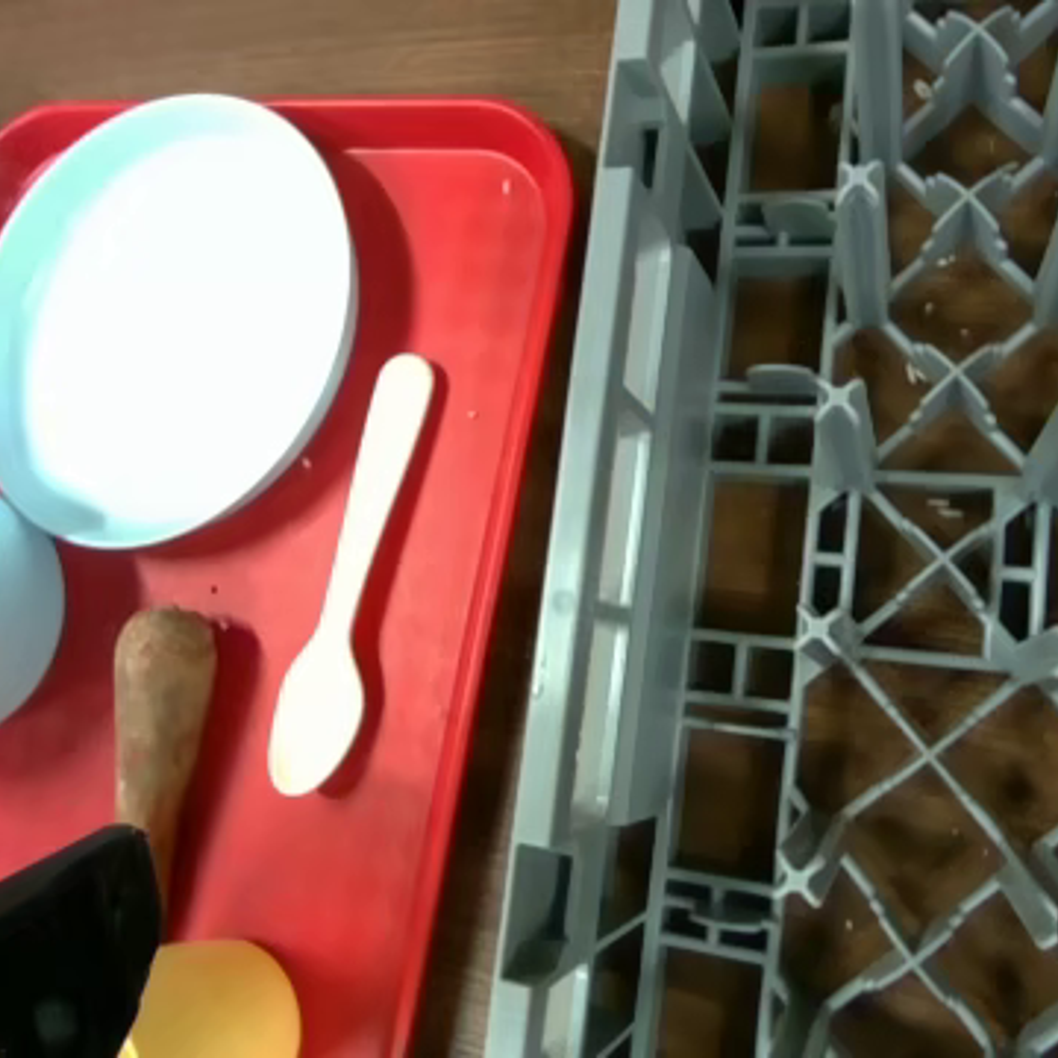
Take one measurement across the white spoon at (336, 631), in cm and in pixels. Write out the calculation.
Real size ≈ 15.7 cm
Endpoints: (301, 795), (395, 358)
Apparent size = √((395 − 301)² + (795 − 358)²) = 447 px
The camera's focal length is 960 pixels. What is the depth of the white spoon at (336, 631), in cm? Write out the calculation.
Distance = focal length × real size / apparent size = 960 × 15.7 / 447 = 33.7 cm
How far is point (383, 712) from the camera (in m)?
0.331
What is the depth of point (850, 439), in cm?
22.5
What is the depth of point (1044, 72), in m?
0.293
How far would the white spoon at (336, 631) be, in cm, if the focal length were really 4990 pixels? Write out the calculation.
Distance = focal length × real size / apparent size = 4990 × 15.7 / 447 = 175.3 cm
